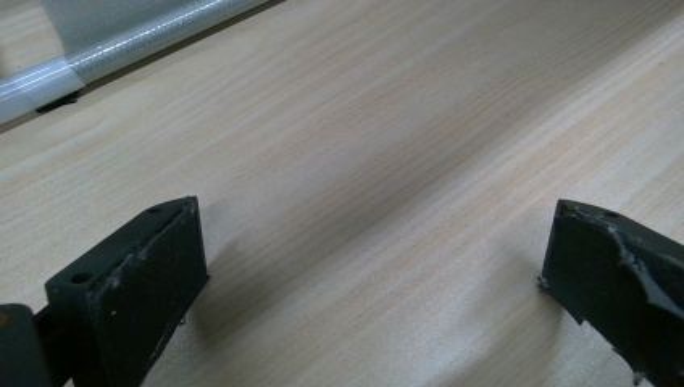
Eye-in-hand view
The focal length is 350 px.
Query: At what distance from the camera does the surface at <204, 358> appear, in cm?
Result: The surface at <204, 358> appears at a camera distance of 9.3 cm.
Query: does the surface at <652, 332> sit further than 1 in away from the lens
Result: yes
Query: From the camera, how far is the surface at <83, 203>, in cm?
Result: The depth of the surface at <83, 203> is 11.2 cm.
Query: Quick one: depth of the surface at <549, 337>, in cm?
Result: In this image, the depth of the surface at <549, 337> is roughly 9.5 cm.
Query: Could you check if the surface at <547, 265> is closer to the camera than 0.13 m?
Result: yes
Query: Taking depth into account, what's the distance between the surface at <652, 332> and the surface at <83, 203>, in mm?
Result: The real-world distance between the surface at <652, 332> and the surface at <83, 203> is approximately 147 mm.
